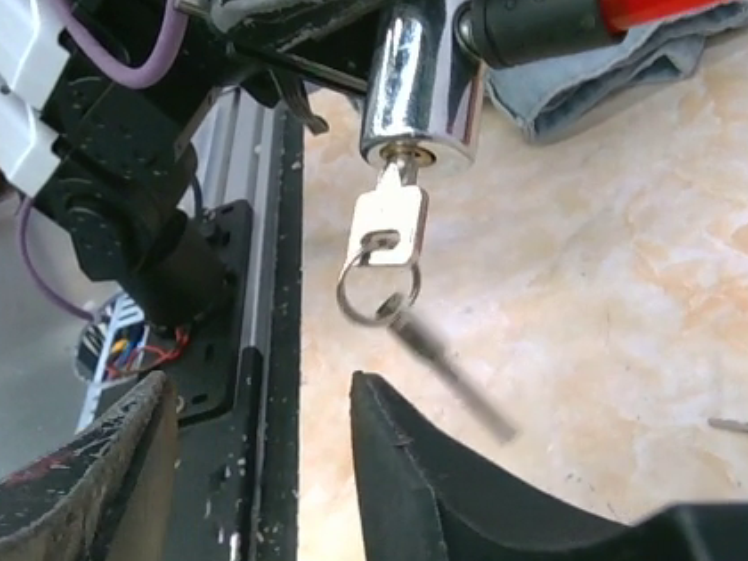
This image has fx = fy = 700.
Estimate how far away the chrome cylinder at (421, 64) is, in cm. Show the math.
Real size ~ 2.2 cm
Edge pixels: (375, 58), (481, 73)
Size in pixels = sqrt((481 - 375)**2 + (73 - 58)**2) = 107 px
Distance = focal length * real size / size in pixels = 700 * 2.2 / 107 = 14.4 cm
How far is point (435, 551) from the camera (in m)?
0.076
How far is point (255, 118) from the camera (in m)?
0.644
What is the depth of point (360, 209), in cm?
14.4
